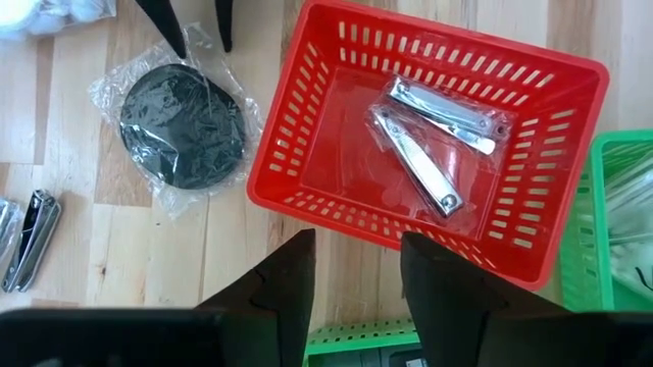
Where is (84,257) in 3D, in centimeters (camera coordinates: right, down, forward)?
(-17.9, 5.3, 24.1)

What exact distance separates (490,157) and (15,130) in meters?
0.345

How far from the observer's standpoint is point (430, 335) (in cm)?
8.3

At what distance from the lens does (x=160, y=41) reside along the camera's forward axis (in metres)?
0.241

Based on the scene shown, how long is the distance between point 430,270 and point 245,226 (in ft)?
0.557

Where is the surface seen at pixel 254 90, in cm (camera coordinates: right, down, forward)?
(-5.1, -6.7, 23.2)

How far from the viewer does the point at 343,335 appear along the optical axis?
18.4 cm

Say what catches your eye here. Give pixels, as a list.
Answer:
- red mesh basket (307, 113)

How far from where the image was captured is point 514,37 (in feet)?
0.704

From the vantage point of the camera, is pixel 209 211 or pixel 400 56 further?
pixel 209 211

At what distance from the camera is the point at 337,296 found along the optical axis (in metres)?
0.221

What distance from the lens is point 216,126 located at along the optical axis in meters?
0.233

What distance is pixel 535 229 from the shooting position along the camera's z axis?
0.166 meters

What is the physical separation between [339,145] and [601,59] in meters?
0.175

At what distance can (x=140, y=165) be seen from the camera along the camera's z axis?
0.785ft

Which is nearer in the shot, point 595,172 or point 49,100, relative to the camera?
point 595,172

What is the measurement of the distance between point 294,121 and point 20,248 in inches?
8.83

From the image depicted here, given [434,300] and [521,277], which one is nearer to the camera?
[434,300]
